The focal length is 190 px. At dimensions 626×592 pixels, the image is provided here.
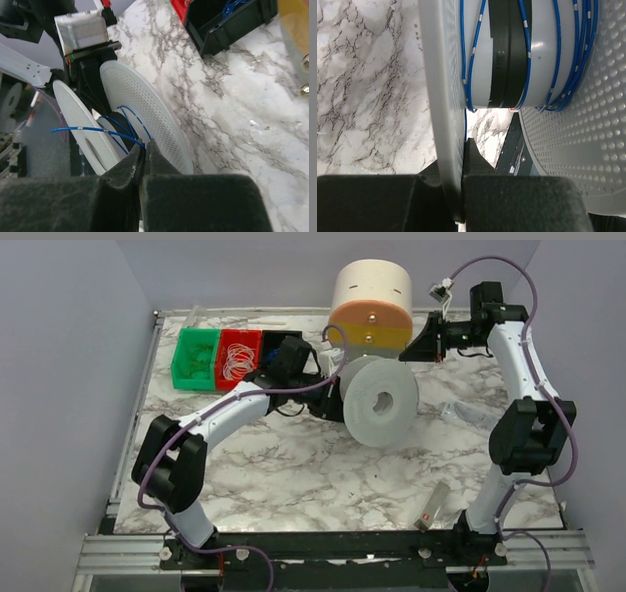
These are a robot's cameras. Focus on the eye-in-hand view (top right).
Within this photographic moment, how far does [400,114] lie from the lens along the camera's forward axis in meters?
0.270

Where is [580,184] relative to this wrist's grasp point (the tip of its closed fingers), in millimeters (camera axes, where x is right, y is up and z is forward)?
(60, -14, -56)

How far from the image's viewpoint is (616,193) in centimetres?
7.2

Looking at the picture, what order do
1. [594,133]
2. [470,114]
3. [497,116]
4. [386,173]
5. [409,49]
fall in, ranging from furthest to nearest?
[497,116] → [470,114] → [409,49] → [386,173] → [594,133]

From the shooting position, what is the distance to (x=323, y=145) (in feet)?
0.695

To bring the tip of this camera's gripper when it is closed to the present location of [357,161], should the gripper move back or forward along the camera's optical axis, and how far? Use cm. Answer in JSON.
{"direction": "forward", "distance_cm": 8.5}

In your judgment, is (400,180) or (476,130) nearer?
(400,180)

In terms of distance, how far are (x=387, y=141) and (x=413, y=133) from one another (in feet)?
0.127

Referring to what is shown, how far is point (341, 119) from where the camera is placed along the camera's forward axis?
22.4 centimetres

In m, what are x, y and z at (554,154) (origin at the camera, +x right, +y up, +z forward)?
(0.051, -0.023, 0.118)

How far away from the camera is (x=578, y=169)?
0.094 m

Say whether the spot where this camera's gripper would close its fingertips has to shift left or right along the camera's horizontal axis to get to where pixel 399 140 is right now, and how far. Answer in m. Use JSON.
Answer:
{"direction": "left", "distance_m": 0.098}

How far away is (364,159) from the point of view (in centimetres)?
23.8

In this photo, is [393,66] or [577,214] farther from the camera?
[393,66]

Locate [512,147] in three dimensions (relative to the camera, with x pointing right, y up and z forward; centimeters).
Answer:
(9.1, -6.7, 43.9)

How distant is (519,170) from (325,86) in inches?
15.76

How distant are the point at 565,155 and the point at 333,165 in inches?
9.61

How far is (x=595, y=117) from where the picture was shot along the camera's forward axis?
0.274ft

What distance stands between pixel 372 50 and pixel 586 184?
27.4 cm

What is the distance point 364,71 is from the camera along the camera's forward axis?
241 mm

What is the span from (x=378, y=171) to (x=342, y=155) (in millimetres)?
48

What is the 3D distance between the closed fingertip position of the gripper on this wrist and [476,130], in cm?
21.8

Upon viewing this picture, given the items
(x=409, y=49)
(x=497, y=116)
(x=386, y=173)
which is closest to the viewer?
(x=386, y=173)

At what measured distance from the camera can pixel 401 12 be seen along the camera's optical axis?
27.4cm

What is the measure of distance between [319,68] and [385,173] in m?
0.149

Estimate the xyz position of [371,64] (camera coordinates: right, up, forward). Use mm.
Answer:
(-134, 70, 246)

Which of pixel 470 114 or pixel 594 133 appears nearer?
pixel 594 133
